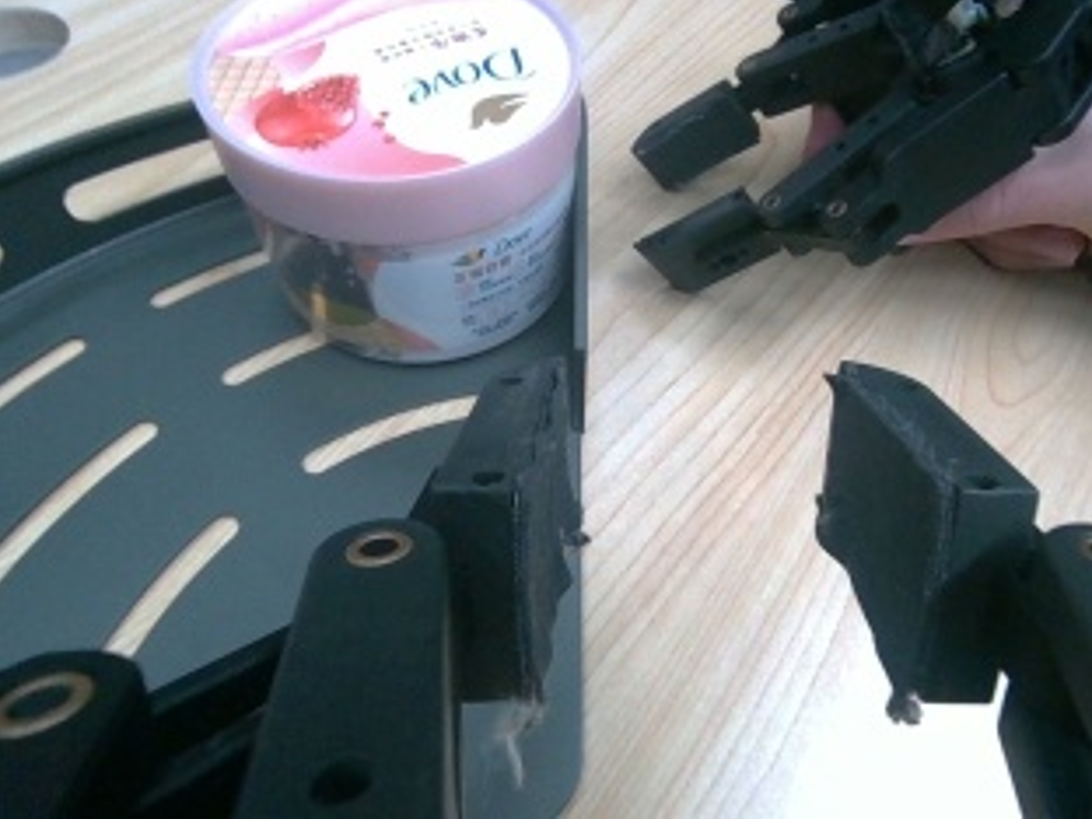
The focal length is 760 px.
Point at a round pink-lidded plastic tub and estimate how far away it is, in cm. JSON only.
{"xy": [386, 89], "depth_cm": 18.5}
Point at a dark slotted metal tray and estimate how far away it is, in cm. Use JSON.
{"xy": [141, 442], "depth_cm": 20.6}
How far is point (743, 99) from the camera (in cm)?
25.9
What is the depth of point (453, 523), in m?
0.08
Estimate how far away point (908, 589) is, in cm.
8.1
